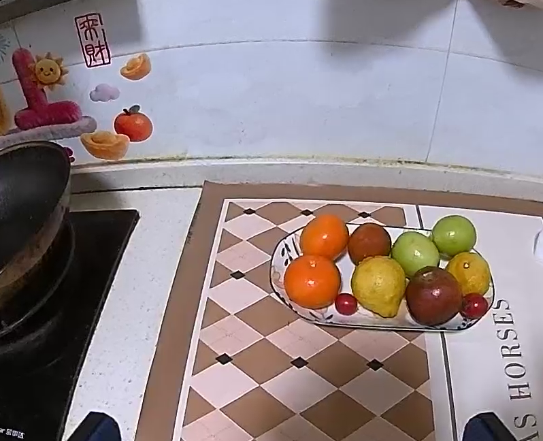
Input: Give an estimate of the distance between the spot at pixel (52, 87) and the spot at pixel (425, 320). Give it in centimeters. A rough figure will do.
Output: 61 cm.
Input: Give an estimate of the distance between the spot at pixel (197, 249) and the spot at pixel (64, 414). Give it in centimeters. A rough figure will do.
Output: 28 cm.
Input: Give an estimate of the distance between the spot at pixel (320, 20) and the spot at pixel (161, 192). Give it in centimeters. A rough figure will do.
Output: 36 cm.
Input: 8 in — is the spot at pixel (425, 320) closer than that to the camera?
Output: No.
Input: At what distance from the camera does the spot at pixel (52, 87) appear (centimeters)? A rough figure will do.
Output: 56 cm.
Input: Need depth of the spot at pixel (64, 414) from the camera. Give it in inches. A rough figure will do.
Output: 15 in.
